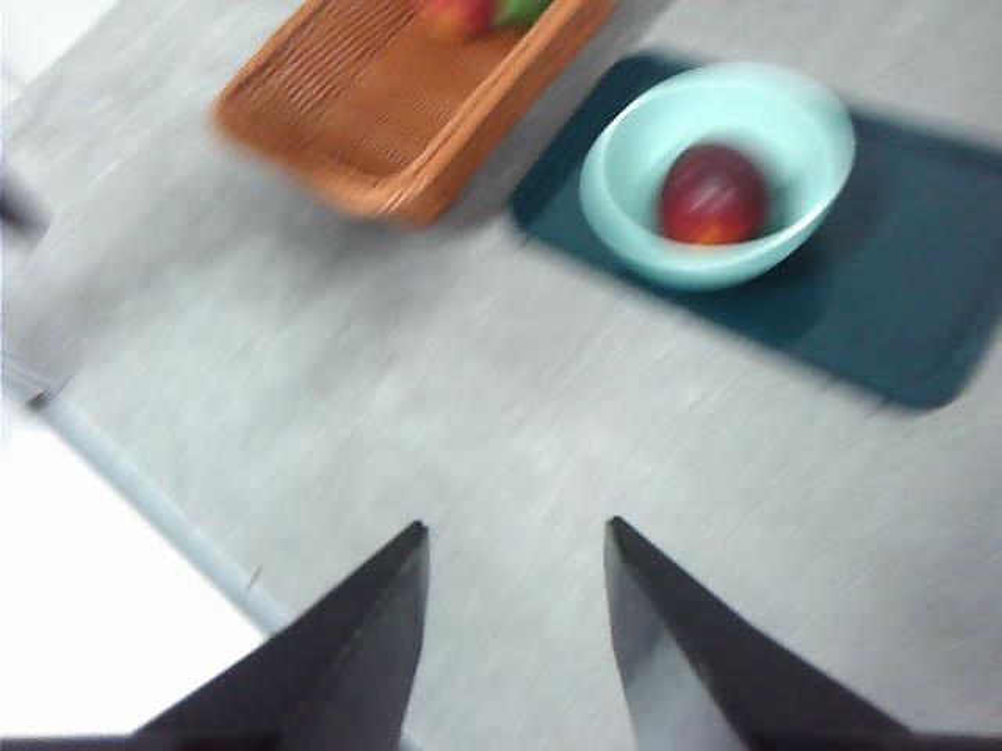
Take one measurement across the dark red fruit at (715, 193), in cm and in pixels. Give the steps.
Physical size ≈ 4.9 cm
Edges: (663, 193), (766, 193)
Size in pixels = 766 - 663 = 103 px
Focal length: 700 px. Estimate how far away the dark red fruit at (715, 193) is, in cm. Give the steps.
Distance = focal length × physical size / size in pixels = 700 × 4.9 / 103 = 33.3 cm
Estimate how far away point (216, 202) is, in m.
0.529
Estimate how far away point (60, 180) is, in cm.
59.8
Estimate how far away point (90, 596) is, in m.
0.404
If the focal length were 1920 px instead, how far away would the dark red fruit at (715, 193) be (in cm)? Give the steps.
Distance = focal length × physical size / size in pixels = 1920 × 4.9 / 103 = 91.3 cm
